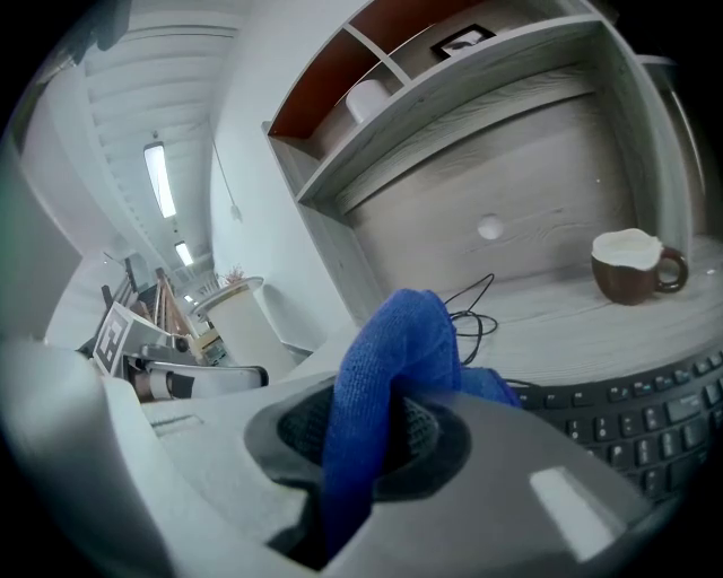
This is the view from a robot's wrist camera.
1. distance camera the point at (415, 194)
Use inches.
Approximately 12.9 inches.
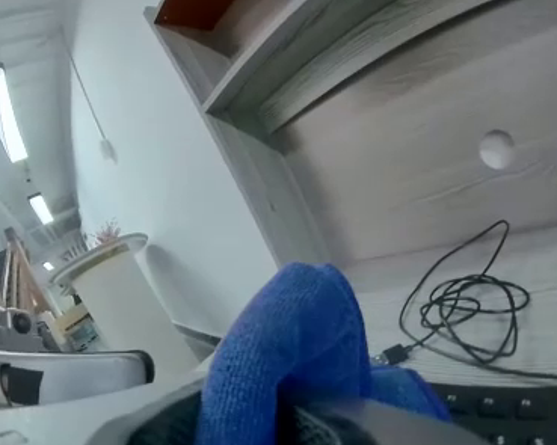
2. distance camera the point at (372, 156)
Use inches.
Approximately 13.7 inches.
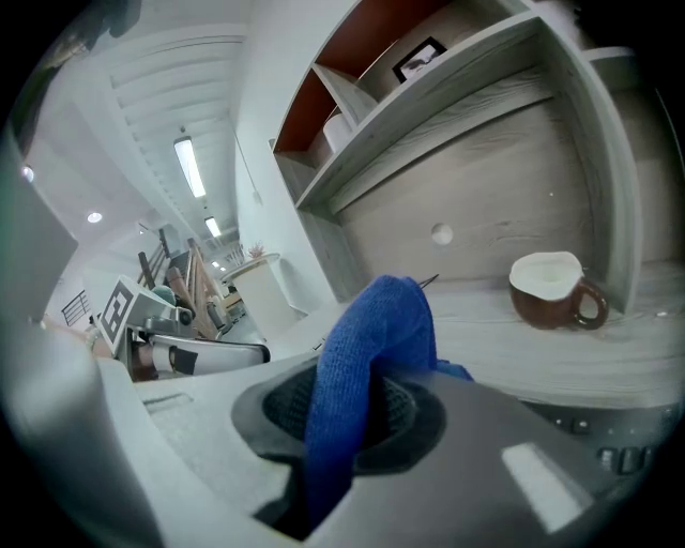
3. distance camera the point at (419, 162)
Use inches.
Approximately 11.2 inches.
